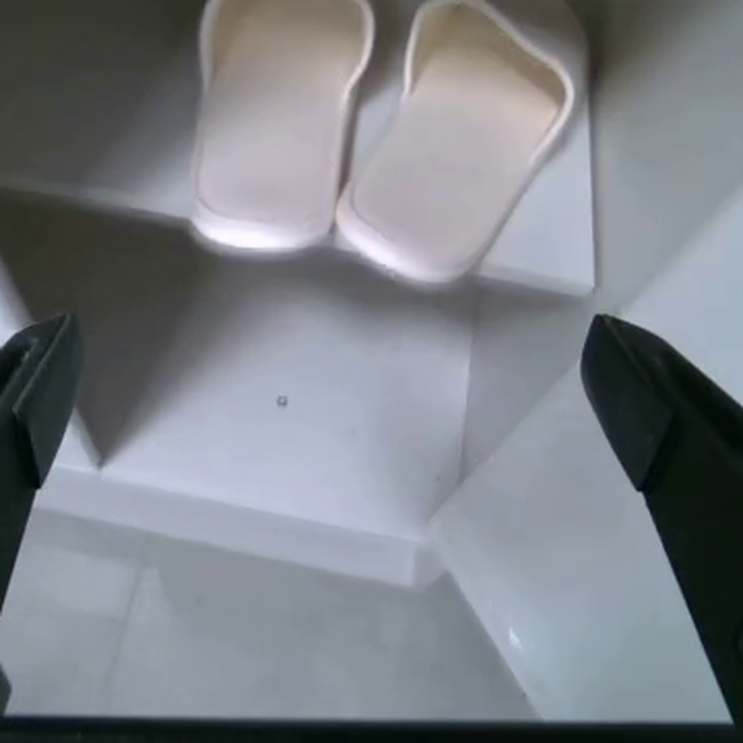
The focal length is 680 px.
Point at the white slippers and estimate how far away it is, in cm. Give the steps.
Location: (277, 124)
Opposite edges: (198, 118), (347, 126)
Span in the image = sqrt((347 - 198)**2 + (126 - 118)**2) = 149 px
Real span ~ 7.4 cm
Distance = focal length * real span / span in the image = 680 * 7.4 / 149 = 33.8 cm
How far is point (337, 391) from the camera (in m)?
0.518
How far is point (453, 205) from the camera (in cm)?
31.7
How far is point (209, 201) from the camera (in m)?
0.323
